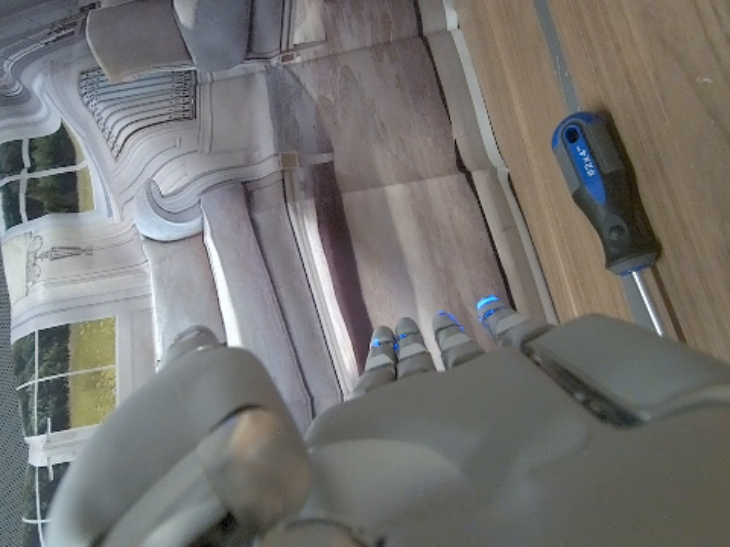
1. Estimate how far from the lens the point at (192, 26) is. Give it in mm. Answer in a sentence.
It's 538 mm away.
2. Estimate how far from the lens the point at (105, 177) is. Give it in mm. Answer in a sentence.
It's 573 mm away.
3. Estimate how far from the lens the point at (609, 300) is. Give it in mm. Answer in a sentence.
It's 290 mm away.
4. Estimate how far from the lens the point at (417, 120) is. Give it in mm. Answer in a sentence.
It's 472 mm away.
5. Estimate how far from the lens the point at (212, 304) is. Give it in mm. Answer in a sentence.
It's 494 mm away.
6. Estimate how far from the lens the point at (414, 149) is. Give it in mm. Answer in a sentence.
It's 460 mm away.
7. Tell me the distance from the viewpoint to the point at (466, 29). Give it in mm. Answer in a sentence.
That's 499 mm.
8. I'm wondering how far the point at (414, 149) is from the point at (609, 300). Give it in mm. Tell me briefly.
Straight line: 280 mm.
